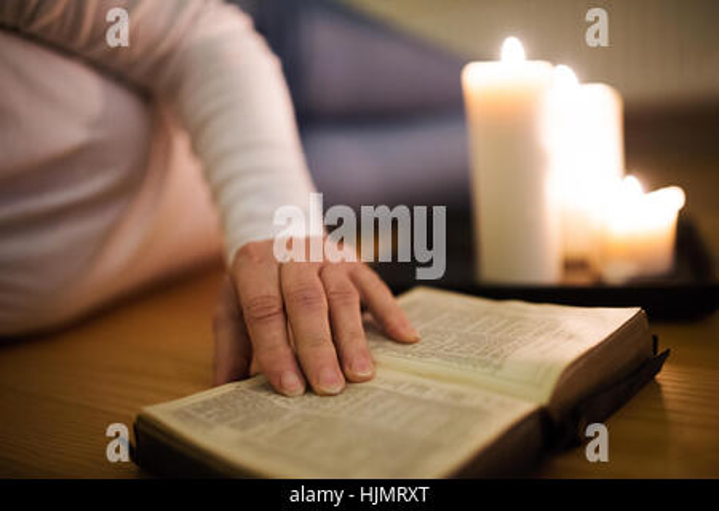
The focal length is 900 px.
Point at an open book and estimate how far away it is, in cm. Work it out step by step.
Location: (419, 398)
Endpoints: (136, 455), (649, 350)
Span in the image = sqrt((649 - 136)^2 + (455 - 350)^2) = 524 px
Actual span: about 23.6 cm
Distance = focal length * actual span / span in the image = 900 * 23.6 / 524 = 40.5 cm
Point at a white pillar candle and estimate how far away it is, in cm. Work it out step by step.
Location: (513, 170)
Endpoints: (504, 45), (520, 281)
Span in the image = sqrt((520 - 504)^2 + (281 - 45)^2) = 237 px
Actual span: about 15.5 cm
Distance = focal length * actual span / span in the image = 900 * 15.5 / 237 = 58.9 cm
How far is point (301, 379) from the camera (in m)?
0.442
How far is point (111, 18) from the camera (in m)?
0.586
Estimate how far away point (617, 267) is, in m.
0.583
